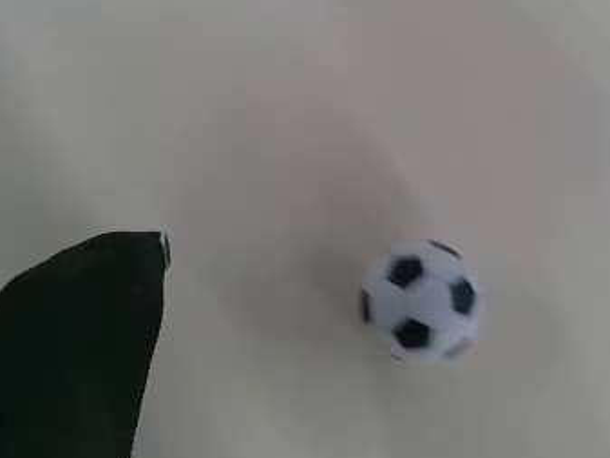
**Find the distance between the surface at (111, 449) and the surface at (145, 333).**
roughly 0.017 metres

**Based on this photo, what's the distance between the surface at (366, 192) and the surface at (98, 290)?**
0.075 metres or so.

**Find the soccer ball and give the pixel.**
(422, 301)

